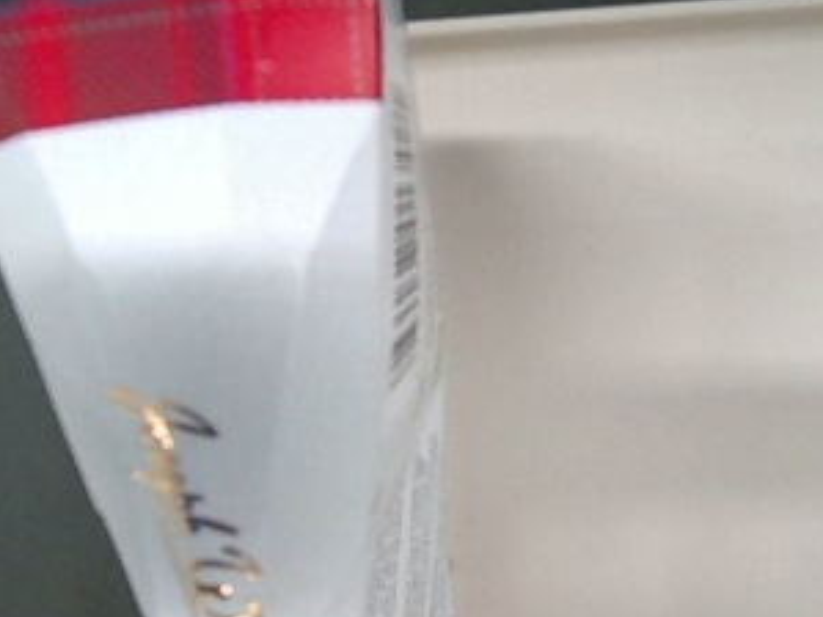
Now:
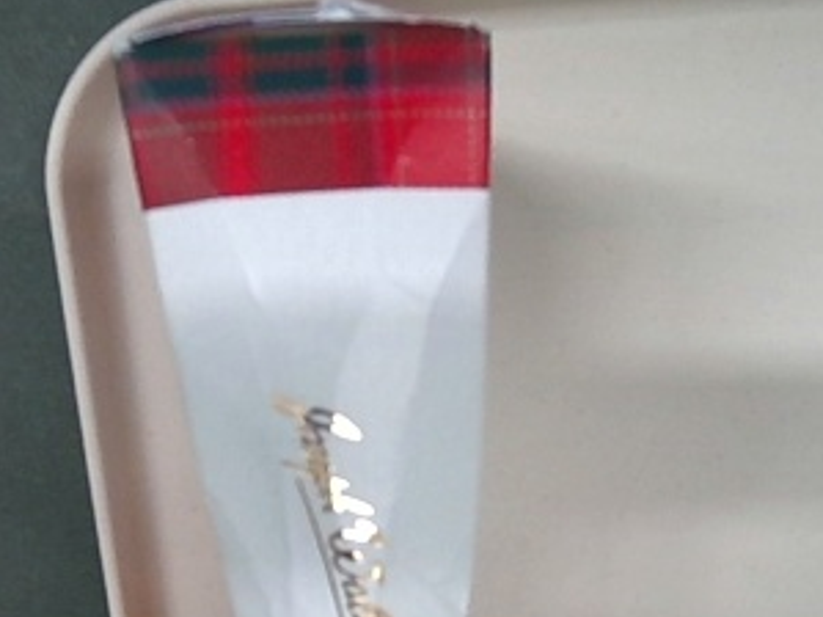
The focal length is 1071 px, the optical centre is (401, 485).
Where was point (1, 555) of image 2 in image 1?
[70, 503]
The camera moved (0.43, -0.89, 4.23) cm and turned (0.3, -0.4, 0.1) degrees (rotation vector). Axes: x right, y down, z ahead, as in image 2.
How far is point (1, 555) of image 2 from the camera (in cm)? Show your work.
In image 1: (70, 503)
Lens distortion: small
With the camera's turn undone = (70, 503) rotated by (-0.3, 0.4, -0.1) degrees = (78, 509)
Shift in x = 78 - 1 = 77 px
Pixels from centre = 78 - 401 = -323 px
Depth = (focal length * move right - pixels from centre * move ahead) / shift = (1071 * 0.43 - (-323) * 4.23) / 77 = (460.53 - (-1366.29)) / 77 = 1826.82 / 77 = 23.7 cm
